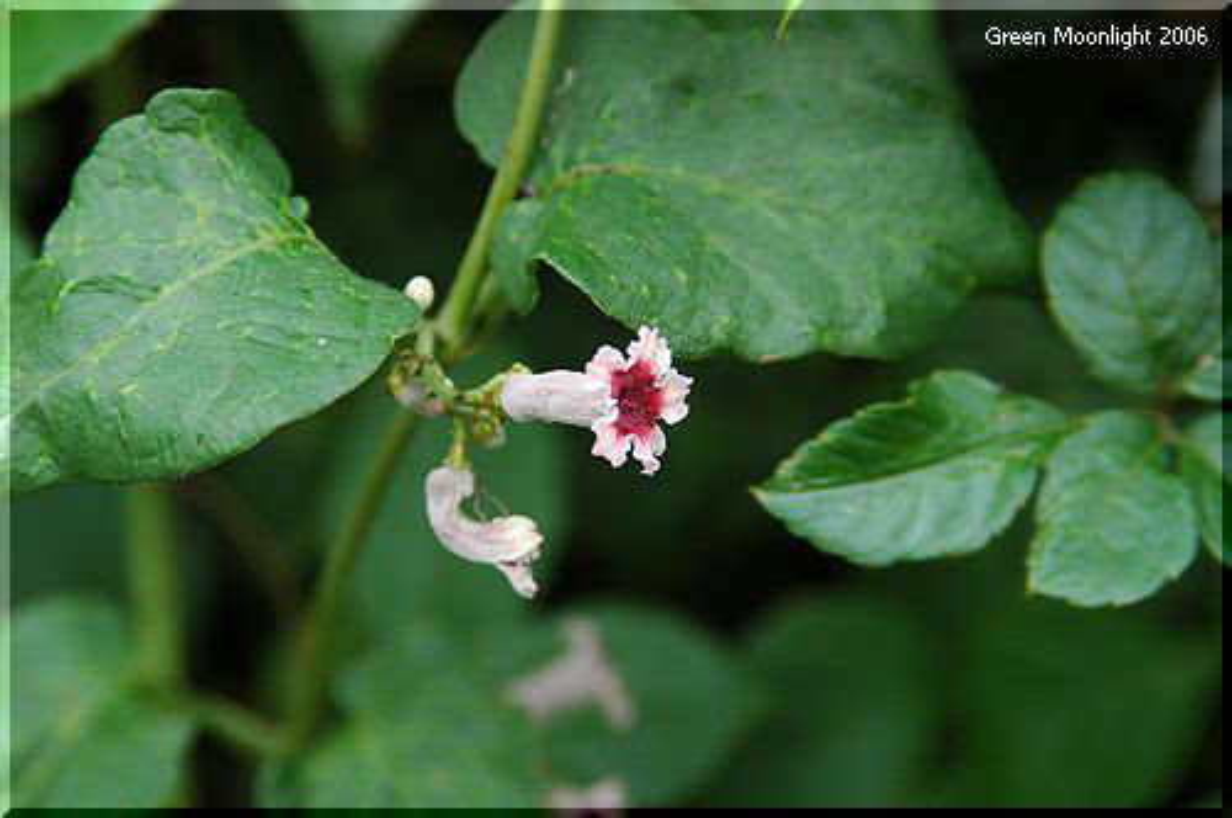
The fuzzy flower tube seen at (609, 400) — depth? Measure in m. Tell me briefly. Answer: About 0.156 m from the camera.
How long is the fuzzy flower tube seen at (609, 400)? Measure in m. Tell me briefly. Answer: That's around 0.012 m.
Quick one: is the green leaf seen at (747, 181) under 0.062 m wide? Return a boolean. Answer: True
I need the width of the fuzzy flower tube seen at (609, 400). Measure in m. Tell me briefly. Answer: 0.008 m, roughly.
